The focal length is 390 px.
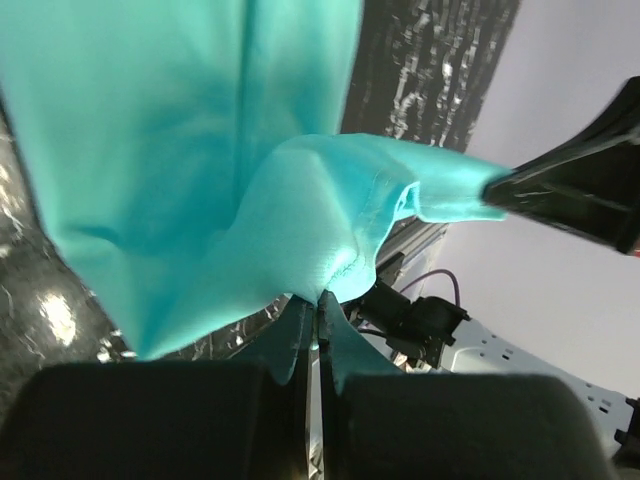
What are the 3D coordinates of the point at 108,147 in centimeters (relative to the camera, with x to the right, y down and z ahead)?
(-10.3, -4.6, 18.7)

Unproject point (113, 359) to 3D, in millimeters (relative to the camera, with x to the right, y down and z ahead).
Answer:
(-145, 81, 269)

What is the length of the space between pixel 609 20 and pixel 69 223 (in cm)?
66.8

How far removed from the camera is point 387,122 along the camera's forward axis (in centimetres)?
40.3

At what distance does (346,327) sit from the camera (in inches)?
3.94

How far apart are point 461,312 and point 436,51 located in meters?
0.332

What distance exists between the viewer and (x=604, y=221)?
0.234 meters

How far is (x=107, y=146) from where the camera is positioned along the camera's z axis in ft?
0.610

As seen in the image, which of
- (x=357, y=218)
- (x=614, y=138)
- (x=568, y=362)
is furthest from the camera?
(x=568, y=362)

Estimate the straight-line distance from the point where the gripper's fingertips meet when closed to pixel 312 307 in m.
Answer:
0.030

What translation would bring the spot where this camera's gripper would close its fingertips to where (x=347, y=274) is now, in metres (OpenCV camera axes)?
(0.012, -0.007, 0.006)

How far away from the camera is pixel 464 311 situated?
0.539 metres

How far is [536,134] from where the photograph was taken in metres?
0.626

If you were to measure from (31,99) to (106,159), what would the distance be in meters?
0.039

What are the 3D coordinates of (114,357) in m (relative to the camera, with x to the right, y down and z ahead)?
(-0.144, 0.079, 0.268)

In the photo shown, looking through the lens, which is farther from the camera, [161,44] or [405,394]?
[161,44]

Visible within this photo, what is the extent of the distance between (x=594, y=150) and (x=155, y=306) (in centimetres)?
26.6

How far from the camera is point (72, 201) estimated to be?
0.186 m

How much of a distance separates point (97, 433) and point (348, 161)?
0.542ft

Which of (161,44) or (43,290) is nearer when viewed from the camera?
(161,44)

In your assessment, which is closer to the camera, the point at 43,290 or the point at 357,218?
the point at 357,218

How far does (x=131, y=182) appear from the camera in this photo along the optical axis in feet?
0.670

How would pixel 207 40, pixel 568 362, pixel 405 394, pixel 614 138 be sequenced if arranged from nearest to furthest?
pixel 405 394, pixel 207 40, pixel 614 138, pixel 568 362

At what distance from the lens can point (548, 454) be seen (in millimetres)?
30

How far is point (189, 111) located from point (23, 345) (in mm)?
157

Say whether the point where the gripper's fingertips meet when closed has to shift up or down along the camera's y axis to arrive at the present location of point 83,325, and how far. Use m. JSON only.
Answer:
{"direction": "down", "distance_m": 0.031}

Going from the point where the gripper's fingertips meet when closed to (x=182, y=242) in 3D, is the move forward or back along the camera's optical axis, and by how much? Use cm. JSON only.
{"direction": "forward", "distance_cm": 8.1}
